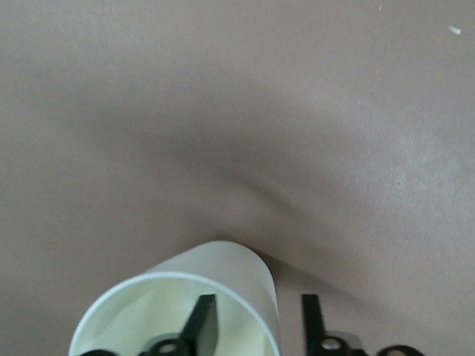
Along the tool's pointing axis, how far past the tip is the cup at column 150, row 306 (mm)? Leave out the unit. 8
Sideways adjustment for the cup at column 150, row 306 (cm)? left by 5.0
